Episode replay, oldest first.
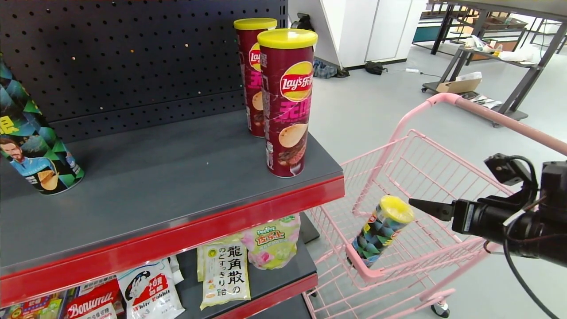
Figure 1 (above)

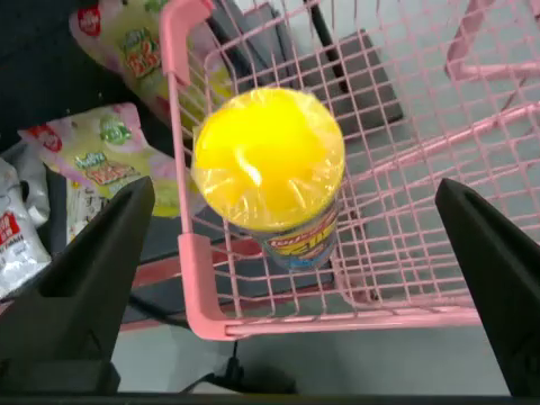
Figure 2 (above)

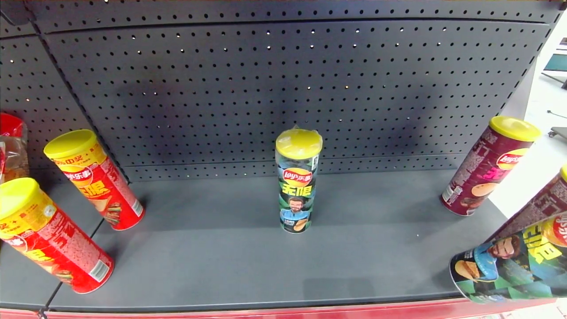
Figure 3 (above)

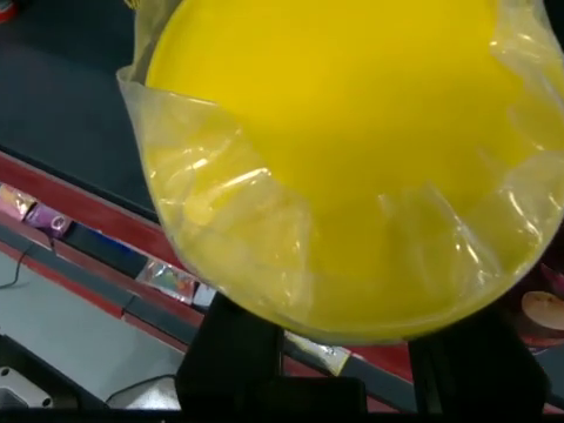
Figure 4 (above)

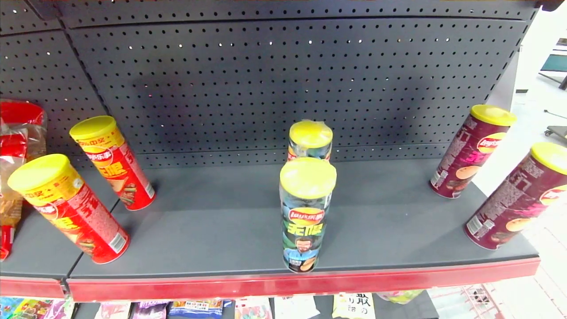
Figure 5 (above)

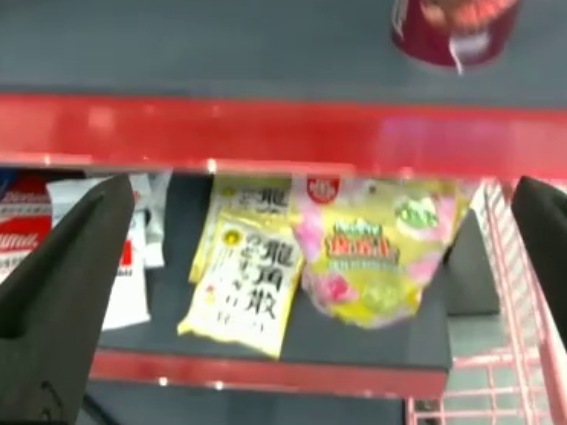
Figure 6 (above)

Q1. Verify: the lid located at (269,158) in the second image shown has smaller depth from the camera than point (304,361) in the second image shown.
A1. Yep

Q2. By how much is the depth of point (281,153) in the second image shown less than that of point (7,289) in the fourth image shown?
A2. 1193 millimeters

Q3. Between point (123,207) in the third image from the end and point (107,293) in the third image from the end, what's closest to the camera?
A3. Point (123,207) in the third image from the end

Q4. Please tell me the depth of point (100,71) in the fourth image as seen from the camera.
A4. 488 millimeters

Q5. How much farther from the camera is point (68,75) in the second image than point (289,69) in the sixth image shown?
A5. 279 millimeters

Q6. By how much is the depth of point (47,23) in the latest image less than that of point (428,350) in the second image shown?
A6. 548 millimeters

